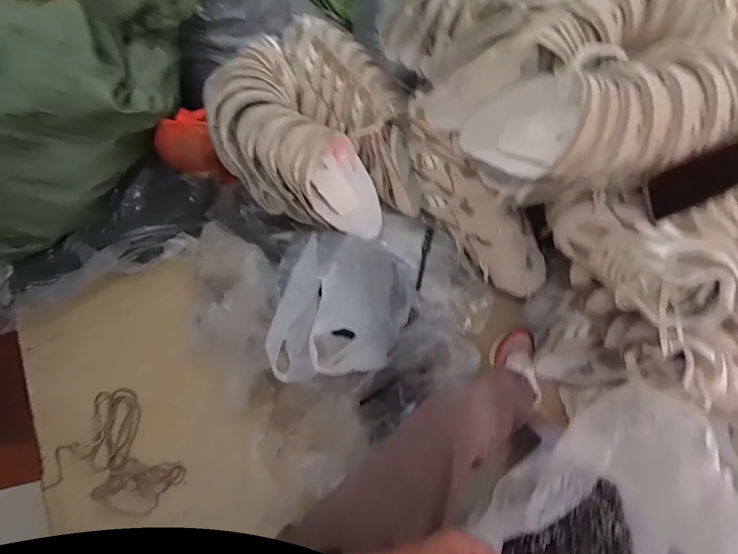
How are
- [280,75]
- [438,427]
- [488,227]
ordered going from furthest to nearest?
1. [280,75]
2. [488,227]
3. [438,427]

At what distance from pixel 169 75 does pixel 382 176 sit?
2.028 feet

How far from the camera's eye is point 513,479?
548 millimetres

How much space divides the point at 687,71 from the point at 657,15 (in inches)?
4.54

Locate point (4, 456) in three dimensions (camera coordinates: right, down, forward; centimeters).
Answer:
(-81.9, 40.3, 83.8)

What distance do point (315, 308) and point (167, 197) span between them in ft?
2.146

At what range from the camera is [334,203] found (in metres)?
0.750

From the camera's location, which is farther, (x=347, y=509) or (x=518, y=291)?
(x=518, y=291)

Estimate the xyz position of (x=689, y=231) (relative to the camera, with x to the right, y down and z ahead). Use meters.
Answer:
(0.449, -0.064, 0.507)

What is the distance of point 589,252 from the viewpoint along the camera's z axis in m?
0.590

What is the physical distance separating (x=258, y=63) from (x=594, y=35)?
61.6 centimetres

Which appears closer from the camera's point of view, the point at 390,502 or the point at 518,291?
the point at 390,502

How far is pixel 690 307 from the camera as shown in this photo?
516mm

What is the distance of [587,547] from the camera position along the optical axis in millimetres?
557

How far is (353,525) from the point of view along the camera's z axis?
0.467 metres

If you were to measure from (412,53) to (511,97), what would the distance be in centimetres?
23.7

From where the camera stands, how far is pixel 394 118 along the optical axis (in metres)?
0.775

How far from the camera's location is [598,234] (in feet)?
1.868

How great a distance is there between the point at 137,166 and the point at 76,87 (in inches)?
17.97

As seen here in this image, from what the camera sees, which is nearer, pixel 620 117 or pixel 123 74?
pixel 620 117

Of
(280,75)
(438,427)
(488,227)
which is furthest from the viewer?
(280,75)

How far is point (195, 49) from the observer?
0.947 metres

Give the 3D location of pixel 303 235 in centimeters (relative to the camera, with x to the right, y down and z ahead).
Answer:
(-13.2, -8.4, 73.9)
